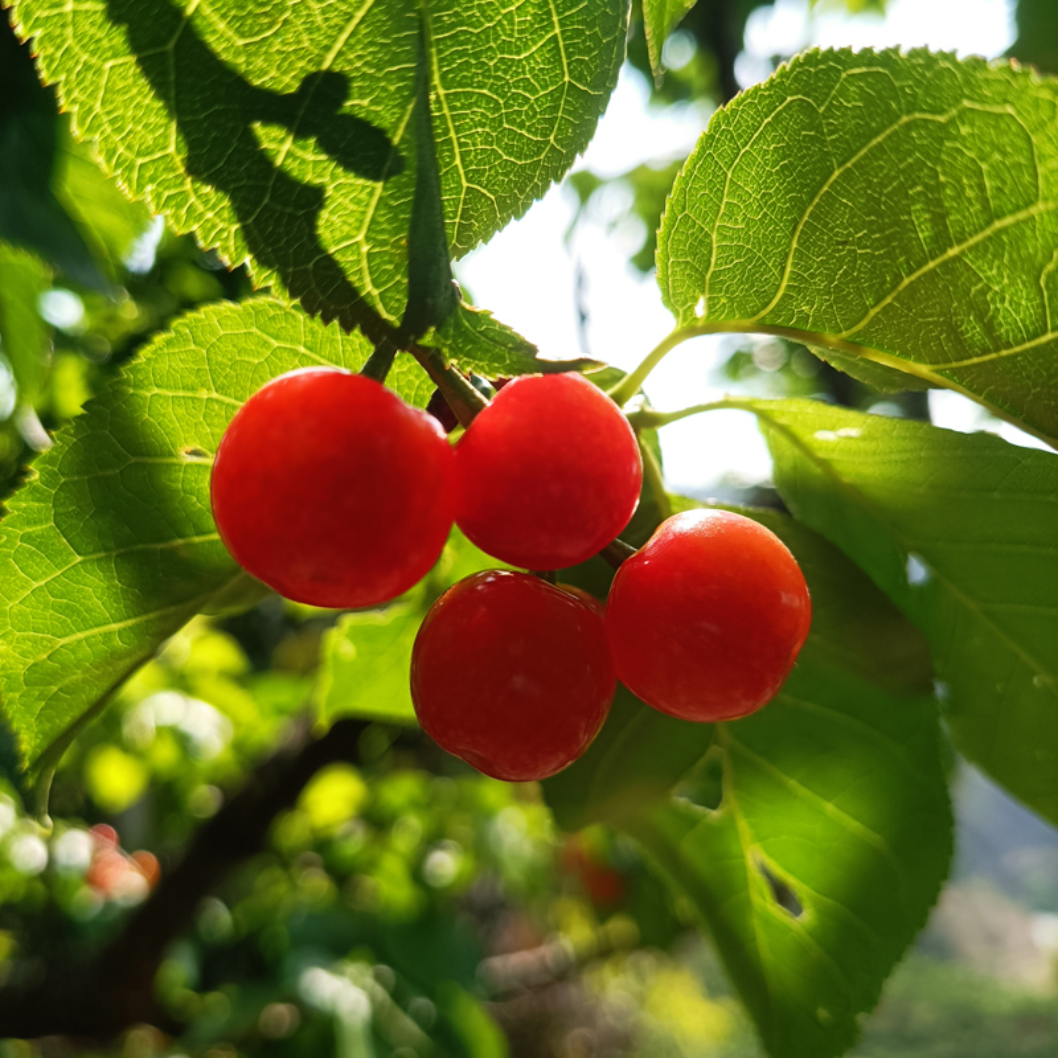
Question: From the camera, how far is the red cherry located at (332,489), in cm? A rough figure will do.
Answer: 9

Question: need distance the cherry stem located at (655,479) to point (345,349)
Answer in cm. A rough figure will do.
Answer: 3

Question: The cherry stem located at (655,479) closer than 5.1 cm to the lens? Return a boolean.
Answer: false

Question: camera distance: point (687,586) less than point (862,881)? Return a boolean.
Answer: true

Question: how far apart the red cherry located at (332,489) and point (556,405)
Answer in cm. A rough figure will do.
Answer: 2

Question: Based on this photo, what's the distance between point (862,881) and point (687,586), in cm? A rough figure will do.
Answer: 6

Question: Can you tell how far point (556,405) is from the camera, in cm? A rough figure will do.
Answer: 9

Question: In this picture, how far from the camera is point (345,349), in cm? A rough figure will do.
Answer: 11

